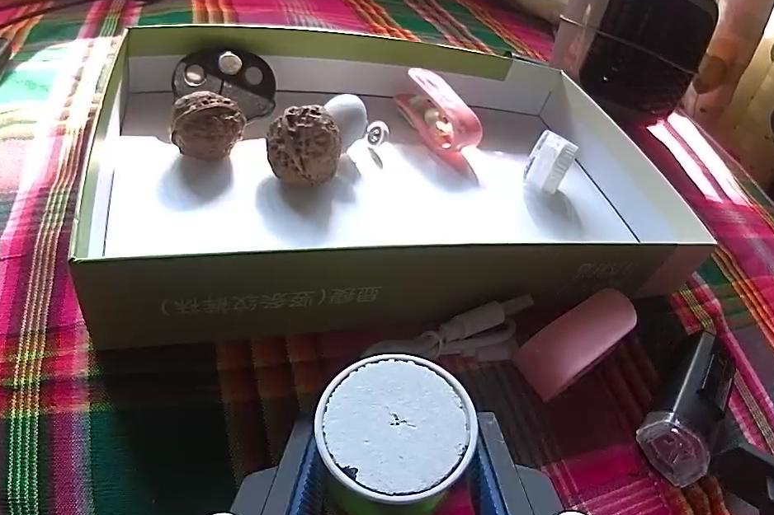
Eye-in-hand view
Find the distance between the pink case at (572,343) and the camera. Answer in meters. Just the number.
0.15
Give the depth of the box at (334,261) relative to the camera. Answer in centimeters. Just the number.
13
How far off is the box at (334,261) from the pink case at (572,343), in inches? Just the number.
3
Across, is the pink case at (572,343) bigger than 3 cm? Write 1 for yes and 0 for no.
0
